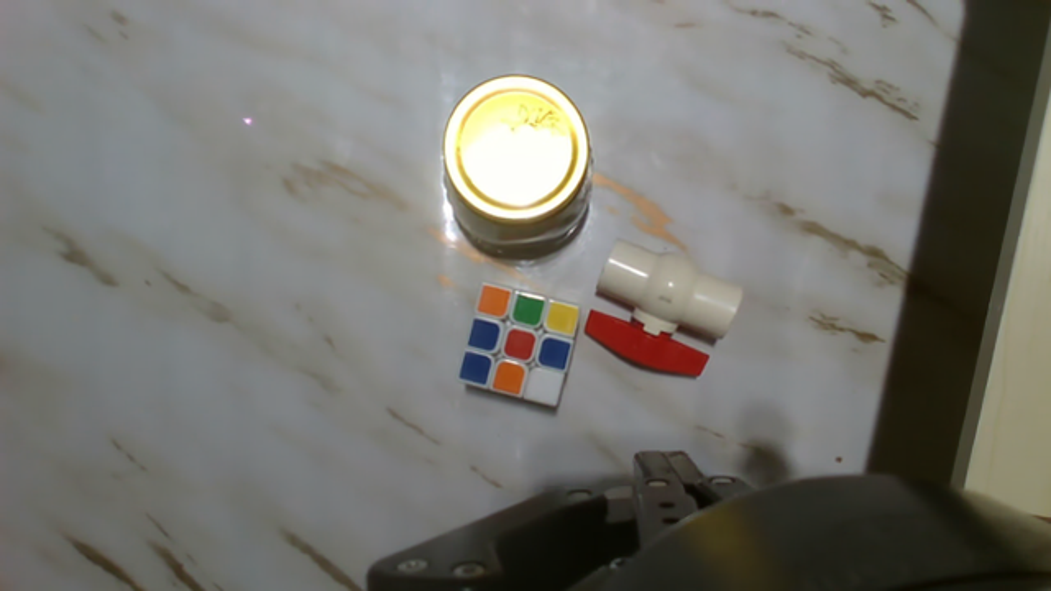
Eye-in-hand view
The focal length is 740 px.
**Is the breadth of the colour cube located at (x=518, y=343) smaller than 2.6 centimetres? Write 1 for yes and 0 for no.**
0

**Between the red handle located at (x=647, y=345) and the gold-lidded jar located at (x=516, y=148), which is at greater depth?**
red handle

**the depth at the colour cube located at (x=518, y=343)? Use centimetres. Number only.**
38.6

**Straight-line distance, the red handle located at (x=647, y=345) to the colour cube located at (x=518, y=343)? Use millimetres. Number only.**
84

